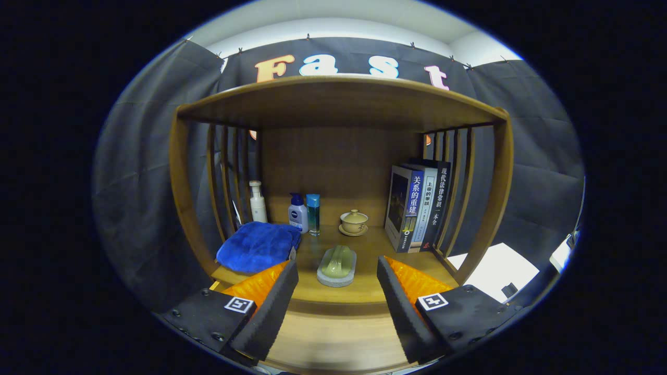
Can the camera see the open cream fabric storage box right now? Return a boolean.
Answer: false
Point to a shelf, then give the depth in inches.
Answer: x=338, y=101, 9.7 inches
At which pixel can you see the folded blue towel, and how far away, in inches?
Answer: x=257, y=245, 13.7 inches
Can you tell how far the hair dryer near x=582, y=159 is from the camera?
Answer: I don't see the hair dryer anywhere in the frame.
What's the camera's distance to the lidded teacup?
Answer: 19.3 inches
